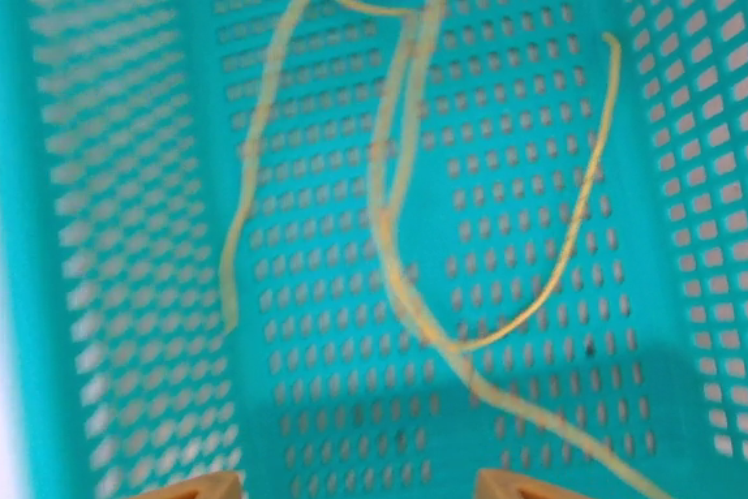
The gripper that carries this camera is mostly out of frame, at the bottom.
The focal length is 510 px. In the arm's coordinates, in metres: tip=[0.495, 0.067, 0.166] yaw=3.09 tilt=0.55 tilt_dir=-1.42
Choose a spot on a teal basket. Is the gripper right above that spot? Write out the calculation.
Teal basket: pixel (356, 442)
Spot straight below the gripper: (400, 405)
Error right in the image: about -0.021 m
Error up in the image: about -0.017 m
Image right, in the arm's axes = (cos(yaw), sin(yaw)) = (cos(3.09), sin(3.09)) = (-0.999, 0.052)
Image up, in the arm's axes = (-sin(yaw), cos(yaw)) = (-0.052, -0.999)
Move = error right * image right + error up * image up = -0.021 * (-0.999, 0.052) + (-0.017) * (-0.052, -0.999) = (0.022, 0.016) m
Goal = tip + move = (0.495, 0.067) + (0.022, 0.016) = (0.517, 0.083) m
Distance to move = sqrt(0.022^2 + 0.016^2) = 0.027 m
Lined up (within 0.02 m)? 0.027 >= 0.02, so no
